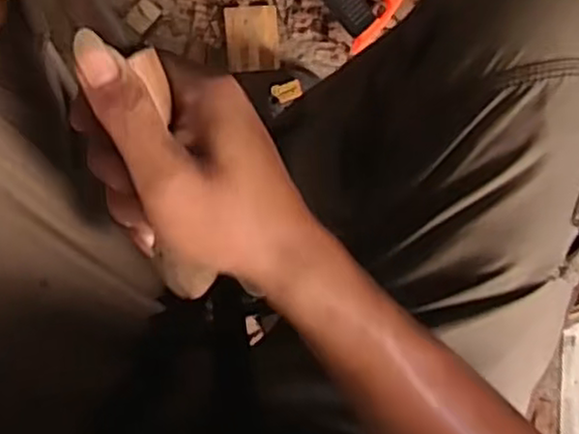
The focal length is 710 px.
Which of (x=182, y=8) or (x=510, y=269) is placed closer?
(x=510, y=269)

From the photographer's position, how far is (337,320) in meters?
0.324

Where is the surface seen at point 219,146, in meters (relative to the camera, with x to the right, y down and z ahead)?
(-0.029, -0.030, 0.293)

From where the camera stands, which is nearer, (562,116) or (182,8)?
(562,116)

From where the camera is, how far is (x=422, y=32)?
1.409 feet

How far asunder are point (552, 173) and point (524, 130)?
0.103ft

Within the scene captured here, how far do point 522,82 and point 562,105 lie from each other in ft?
0.087

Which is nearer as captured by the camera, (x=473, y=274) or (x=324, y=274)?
(x=324, y=274)

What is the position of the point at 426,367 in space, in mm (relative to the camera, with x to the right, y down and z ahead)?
(68, 73, 354)

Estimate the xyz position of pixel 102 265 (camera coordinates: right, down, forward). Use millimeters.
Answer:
(-106, 26, 407)

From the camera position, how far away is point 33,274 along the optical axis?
381 millimetres

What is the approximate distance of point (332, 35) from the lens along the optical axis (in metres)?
0.808

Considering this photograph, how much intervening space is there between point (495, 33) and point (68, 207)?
0.255 meters

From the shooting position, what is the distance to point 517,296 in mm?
422

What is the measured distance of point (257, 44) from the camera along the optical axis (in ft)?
2.601

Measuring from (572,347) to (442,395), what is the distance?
0.569m

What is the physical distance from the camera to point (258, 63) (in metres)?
0.800

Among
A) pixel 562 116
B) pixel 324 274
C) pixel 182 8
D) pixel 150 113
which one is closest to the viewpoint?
pixel 150 113

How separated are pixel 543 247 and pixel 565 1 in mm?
140

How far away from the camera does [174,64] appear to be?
301 mm

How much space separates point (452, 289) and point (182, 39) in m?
0.500

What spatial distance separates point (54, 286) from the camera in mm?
390

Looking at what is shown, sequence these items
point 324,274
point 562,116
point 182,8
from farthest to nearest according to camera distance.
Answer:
1. point 182,8
2. point 562,116
3. point 324,274
